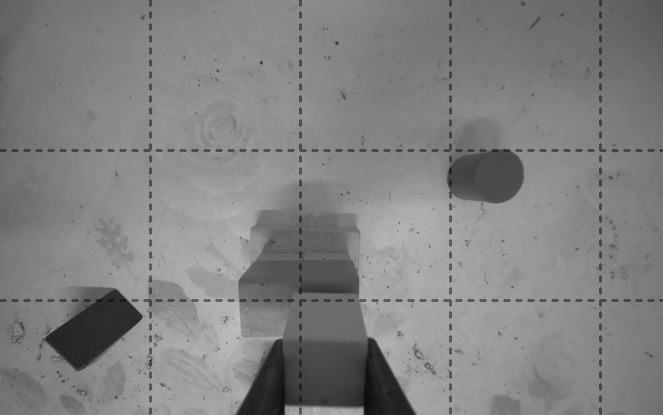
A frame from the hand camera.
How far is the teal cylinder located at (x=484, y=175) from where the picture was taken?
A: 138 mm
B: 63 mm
A
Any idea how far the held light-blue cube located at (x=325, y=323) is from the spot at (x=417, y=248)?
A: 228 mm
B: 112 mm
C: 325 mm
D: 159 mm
B
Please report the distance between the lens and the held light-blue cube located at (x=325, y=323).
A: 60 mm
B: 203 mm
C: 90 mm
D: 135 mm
C
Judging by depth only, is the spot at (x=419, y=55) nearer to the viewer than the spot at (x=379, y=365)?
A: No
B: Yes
A
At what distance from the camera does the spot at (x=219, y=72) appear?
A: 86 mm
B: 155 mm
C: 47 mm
B
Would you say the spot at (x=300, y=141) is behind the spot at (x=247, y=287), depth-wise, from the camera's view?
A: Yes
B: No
A
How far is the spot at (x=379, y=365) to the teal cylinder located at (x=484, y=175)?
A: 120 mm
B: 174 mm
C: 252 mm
A
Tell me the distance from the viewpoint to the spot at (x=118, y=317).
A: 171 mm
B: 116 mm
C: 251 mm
A
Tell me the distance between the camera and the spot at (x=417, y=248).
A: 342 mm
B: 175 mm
B
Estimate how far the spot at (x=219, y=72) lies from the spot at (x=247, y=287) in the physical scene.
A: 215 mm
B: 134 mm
B
